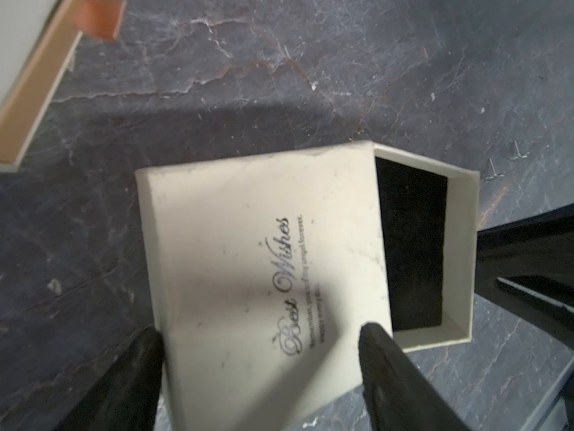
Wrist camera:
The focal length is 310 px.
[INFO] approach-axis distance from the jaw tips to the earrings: 5.0 inches
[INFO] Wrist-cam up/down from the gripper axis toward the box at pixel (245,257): up
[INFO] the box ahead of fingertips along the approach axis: 0.2 inches
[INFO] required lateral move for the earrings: right
